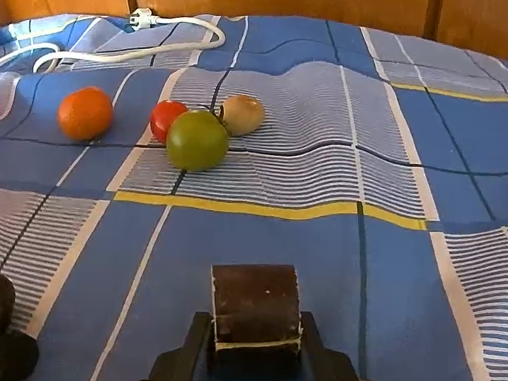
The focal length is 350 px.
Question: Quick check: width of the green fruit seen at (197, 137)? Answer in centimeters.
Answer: About 3.3 centimeters across.

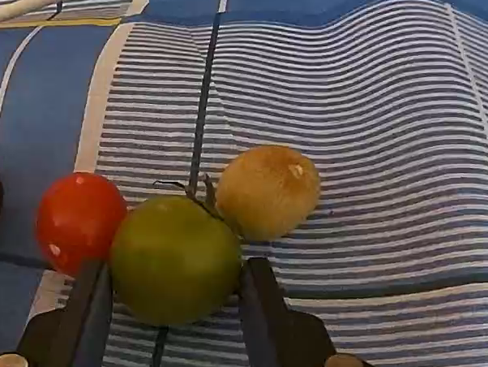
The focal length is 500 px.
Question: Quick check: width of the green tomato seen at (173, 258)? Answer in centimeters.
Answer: About 3.1 centimeters across.

